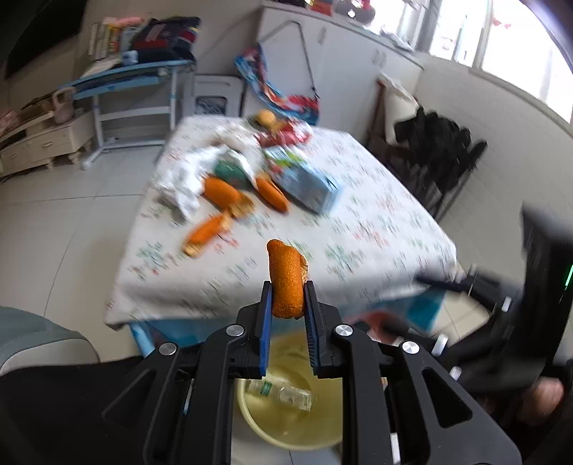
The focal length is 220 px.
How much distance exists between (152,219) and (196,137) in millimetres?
255

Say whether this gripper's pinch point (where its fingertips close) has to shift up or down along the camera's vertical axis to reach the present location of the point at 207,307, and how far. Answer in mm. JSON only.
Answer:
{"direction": "down", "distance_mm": 37}

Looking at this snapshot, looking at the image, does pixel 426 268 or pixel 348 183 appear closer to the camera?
pixel 426 268

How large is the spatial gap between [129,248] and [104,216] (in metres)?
0.829

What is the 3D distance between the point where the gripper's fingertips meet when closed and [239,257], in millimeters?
95

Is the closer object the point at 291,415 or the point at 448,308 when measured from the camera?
the point at 291,415

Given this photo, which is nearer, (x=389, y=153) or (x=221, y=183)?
(x=221, y=183)

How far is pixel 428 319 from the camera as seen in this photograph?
33.6 cm

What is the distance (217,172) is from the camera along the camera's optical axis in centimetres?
26.9

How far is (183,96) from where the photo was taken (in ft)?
3.353

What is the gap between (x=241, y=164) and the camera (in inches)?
11.65

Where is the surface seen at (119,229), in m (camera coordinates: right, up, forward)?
(-0.663, 0.011, 0.704)

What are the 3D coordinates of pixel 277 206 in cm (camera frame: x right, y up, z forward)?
(-1.0, 3.3, 28.2)

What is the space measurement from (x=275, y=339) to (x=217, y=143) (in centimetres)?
37.4

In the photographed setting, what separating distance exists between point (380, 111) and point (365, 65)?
34.8 cm

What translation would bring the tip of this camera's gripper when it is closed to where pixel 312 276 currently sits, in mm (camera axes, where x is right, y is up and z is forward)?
(28, -9, 85)

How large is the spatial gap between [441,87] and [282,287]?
67.18 inches

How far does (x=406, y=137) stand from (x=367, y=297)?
3.953ft

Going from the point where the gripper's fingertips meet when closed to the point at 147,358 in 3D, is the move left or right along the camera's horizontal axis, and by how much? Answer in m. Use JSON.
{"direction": "left", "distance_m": 0.048}

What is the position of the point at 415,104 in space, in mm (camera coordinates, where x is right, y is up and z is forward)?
(860, 843, 1093)

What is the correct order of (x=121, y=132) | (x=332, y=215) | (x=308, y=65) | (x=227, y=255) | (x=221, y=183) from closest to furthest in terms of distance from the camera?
1. (x=227, y=255)
2. (x=221, y=183)
3. (x=332, y=215)
4. (x=308, y=65)
5. (x=121, y=132)

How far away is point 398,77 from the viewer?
111.8 cm

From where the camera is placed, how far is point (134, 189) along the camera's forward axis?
34.93 inches

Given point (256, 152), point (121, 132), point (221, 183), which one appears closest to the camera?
point (221, 183)

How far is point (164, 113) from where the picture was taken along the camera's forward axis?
1.200 meters

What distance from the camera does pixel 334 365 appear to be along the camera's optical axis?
6.3 cm

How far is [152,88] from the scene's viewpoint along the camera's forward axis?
3.403 feet
